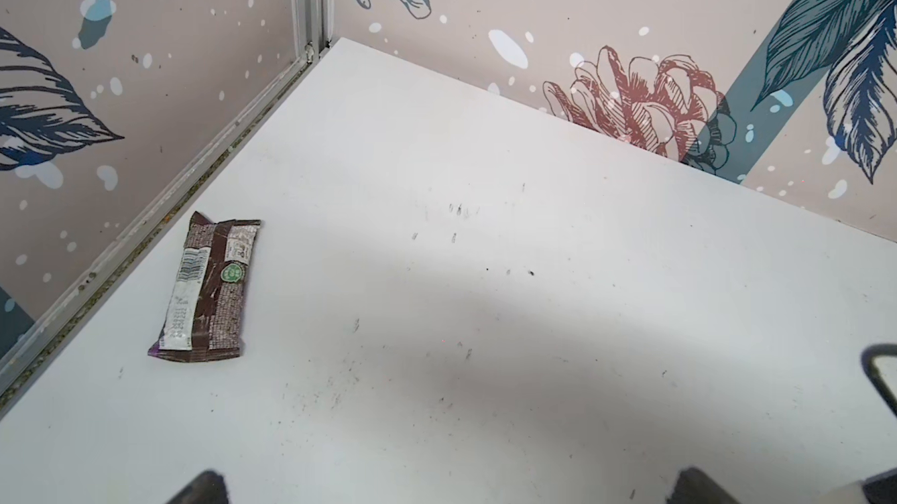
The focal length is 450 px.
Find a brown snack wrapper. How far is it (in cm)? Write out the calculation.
Position in the image: (208, 287)
Opposite edges: (193, 361), (216, 223)
Size in pixels = sqrt((216 - 193)**2 + (361 - 223)**2) = 140 px
Real size ~ 11.2 cm
Depth = focal length * real size / size in pixels = 450 * 11.2 / 140 = 36.0 cm
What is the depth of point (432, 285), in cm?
42.2
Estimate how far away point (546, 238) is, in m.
0.48
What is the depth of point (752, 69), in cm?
54.6
